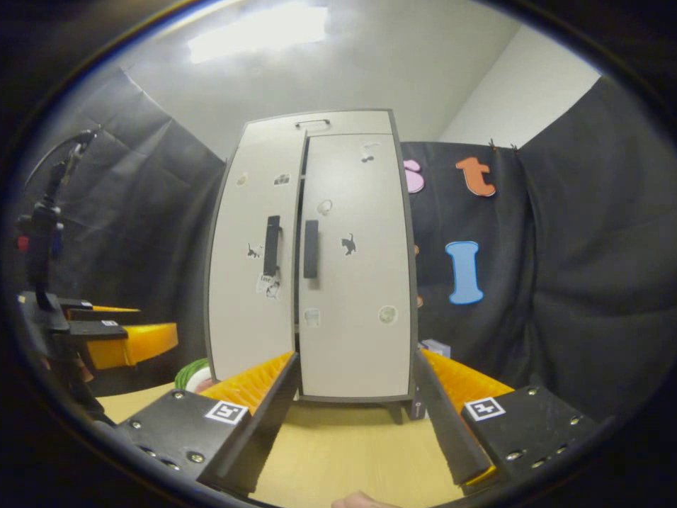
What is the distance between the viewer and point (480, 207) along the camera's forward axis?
0.929 metres

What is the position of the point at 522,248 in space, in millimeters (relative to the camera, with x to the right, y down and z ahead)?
(879, -39, 829)

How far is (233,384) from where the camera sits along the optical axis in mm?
92

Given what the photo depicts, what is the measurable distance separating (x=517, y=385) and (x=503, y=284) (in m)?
0.673

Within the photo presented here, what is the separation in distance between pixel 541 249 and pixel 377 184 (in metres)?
0.934

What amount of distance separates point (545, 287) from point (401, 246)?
88.1cm

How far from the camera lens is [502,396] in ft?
0.187

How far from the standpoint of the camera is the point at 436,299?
2.932ft

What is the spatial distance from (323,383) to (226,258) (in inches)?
16.26

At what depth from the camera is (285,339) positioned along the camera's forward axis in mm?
459

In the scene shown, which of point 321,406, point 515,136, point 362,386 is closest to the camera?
point 362,386

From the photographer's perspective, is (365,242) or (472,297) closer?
(365,242)

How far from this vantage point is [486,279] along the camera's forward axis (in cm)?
85.7

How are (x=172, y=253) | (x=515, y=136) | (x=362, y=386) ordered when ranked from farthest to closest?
(x=515, y=136)
(x=172, y=253)
(x=362, y=386)

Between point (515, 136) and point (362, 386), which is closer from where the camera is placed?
point (362, 386)

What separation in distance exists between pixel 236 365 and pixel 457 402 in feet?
1.756

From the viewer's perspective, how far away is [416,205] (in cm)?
99.1

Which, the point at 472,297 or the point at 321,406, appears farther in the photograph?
the point at 472,297

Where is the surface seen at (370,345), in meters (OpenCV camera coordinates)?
(0.066, 0.226, 0.455)

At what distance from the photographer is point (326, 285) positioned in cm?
49.8

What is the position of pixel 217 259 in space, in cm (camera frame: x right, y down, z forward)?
(-30.9, 1.4, 52.2)

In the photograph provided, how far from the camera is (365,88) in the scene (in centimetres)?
153.2

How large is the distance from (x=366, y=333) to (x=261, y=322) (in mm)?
237
